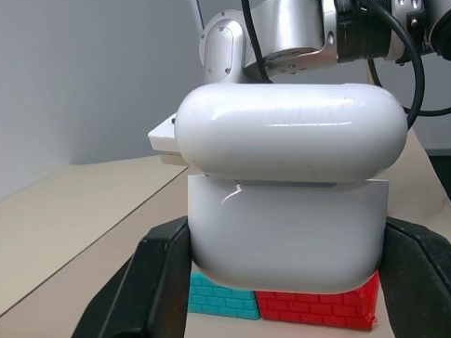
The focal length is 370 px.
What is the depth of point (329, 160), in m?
0.08
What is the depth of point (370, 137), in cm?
7.4
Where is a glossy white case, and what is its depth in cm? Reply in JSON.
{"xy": [296, 239], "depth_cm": 8.9}
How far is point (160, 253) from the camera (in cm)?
7.6
